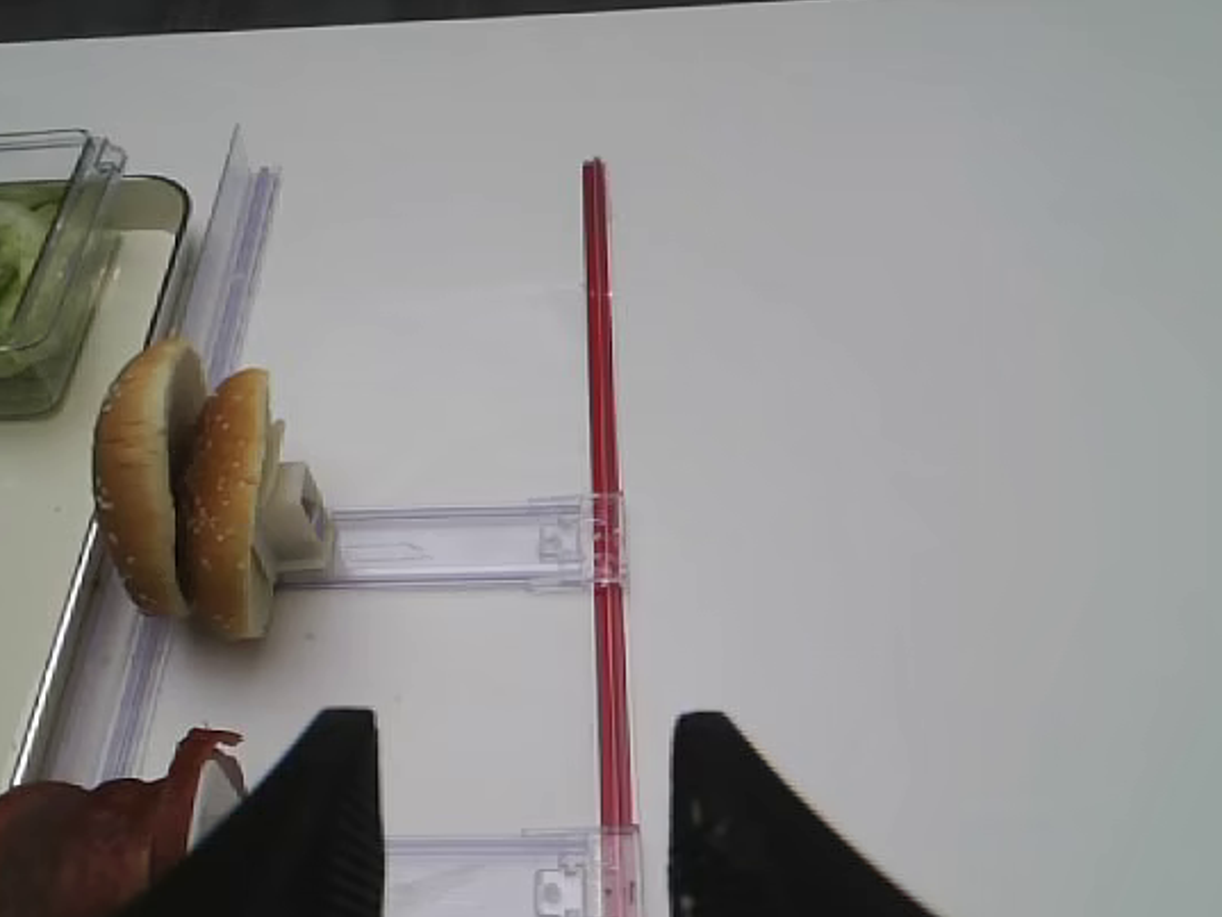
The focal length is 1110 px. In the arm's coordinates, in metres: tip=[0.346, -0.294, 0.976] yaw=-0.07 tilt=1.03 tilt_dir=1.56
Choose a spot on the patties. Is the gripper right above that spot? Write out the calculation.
Patties: at (53, 863)
Where the gripper would land: below the image
Offset right in the image ≈ -0.139 m
Offset up in the image ≈ 0.044 m
Image right, in the arm's axes = (cos(yaw), sin(yaw)) = (cos(-0.07), sin(-0.07)) = (0.998, -0.070)
Image up, in the arm's axes = (-sin(yaw), cos(yaw)) = (0.070, 0.998)
Move = offset right × image right + offset up × image up = -0.139 × (0.998, -0.070) + 0.044 × (0.070, 0.998) = (-0.136, 0.054) m
Goal = tip + move = (0.346, -0.294) + (-0.136, 0.054) = (0.210, -0.240) m
Length of the move = √((-0.136)² + 0.054²) = 0.146 m
Lined up (within 0.02 m)? 0.146 ≥ 0.02, so no
